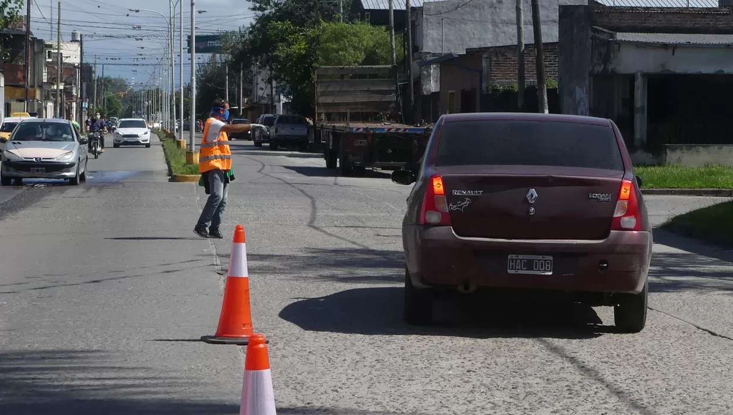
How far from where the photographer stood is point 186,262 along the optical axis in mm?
11689

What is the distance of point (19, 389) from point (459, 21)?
5030 cm

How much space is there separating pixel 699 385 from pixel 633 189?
1756 mm

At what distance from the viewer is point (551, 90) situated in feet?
135

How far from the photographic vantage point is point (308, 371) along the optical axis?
6616 millimetres

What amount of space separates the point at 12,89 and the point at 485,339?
65.1 metres

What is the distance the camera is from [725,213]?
654 inches

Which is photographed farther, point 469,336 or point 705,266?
point 705,266

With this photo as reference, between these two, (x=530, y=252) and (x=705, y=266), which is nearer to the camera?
(x=530, y=252)

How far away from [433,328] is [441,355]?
39.6 inches

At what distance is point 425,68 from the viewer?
171 ft

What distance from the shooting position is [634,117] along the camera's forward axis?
32.2m

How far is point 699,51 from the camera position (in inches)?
1265

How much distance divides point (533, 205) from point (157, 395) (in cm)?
300

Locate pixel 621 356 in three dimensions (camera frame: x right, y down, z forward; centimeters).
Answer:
(168, 98, 723)

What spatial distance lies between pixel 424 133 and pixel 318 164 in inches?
412

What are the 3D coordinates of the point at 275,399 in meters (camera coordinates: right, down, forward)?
(-0.49, 1.04, 5.95)

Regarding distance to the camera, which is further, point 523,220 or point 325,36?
point 325,36

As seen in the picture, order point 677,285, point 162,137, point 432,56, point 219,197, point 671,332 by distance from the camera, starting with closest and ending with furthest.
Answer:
point 671,332
point 677,285
point 219,197
point 432,56
point 162,137

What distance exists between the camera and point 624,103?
1346 inches

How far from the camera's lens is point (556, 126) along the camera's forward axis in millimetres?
8315

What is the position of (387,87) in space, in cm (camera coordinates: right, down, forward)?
(65, -379, 3459)

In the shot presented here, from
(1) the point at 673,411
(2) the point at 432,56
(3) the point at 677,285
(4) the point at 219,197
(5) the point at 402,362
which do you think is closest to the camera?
(1) the point at 673,411
